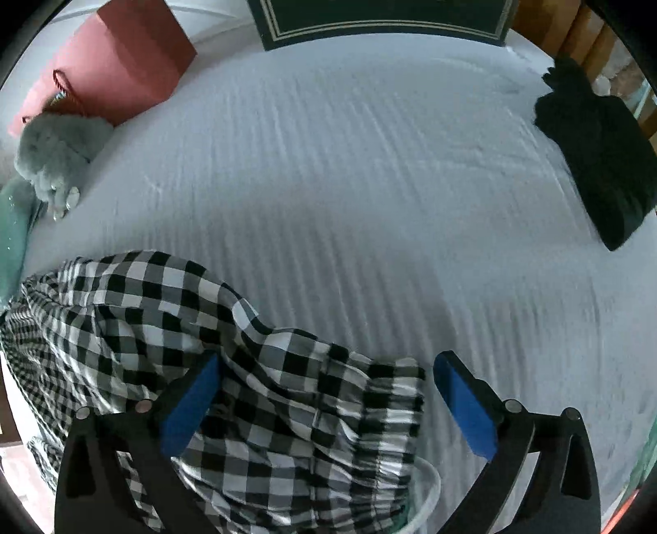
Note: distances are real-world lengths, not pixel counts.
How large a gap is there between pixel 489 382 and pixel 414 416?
50 millimetres

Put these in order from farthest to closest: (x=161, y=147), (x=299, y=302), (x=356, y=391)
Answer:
(x=161, y=147)
(x=299, y=302)
(x=356, y=391)

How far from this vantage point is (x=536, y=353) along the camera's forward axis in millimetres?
106

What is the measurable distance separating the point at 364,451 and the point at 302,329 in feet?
0.218

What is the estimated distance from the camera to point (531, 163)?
124 millimetres

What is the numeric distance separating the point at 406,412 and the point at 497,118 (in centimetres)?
20.8

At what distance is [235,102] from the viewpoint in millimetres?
157

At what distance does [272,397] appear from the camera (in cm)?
10.6

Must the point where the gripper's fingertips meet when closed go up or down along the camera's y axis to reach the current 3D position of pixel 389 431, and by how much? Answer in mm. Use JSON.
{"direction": "down", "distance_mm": 32}

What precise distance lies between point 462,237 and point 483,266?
20 mm

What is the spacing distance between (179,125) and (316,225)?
15.9 centimetres

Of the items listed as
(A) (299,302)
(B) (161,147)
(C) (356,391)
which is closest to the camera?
(C) (356,391)

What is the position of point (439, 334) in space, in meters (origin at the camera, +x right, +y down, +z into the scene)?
(0.057, 0.029, 0.116)

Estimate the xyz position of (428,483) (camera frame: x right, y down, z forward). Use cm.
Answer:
(5.8, 11.8, 10.0)

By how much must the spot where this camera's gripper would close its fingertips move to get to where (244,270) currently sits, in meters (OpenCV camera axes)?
(-0.045, -0.040, 0.001)

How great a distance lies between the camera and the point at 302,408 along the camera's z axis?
0.103 metres

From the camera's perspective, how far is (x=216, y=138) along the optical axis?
151 mm

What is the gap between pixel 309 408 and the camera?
10.3 centimetres

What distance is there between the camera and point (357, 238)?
128mm

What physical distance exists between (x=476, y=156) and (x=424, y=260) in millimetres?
83

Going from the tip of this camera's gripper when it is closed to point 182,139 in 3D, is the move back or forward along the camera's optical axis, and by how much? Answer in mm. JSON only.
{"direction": "forward", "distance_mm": 27}

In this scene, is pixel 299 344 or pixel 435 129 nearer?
pixel 299 344

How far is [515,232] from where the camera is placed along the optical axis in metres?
0.119

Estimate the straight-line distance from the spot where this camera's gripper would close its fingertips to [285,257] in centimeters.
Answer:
5.1

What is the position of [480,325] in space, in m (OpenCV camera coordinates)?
(0.081, 0.025, 0.114)

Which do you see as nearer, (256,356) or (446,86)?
(256,356)
